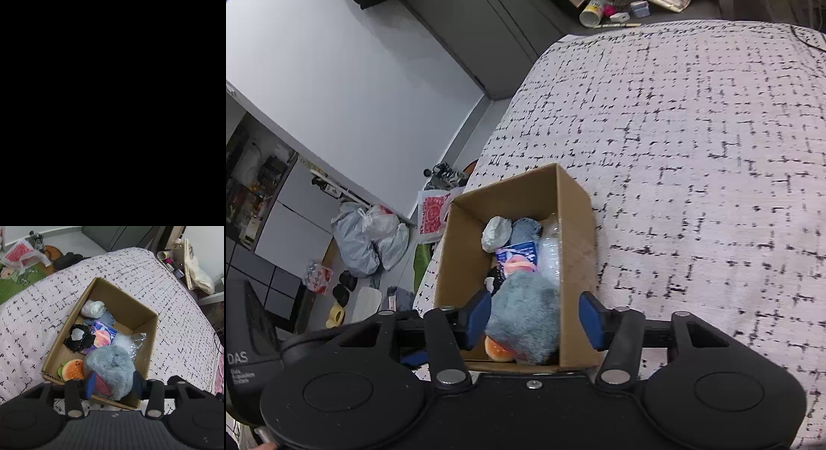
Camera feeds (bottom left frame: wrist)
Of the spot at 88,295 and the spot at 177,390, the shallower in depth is the spot at 177,390.
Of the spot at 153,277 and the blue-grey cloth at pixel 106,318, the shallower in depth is the blue-grey cloth at pixel 106,318.
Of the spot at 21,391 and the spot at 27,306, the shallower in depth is the spot at 21,391.
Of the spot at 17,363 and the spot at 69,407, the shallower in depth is the spot at 69,407.
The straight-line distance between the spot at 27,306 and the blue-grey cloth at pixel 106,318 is 18.1 cm.
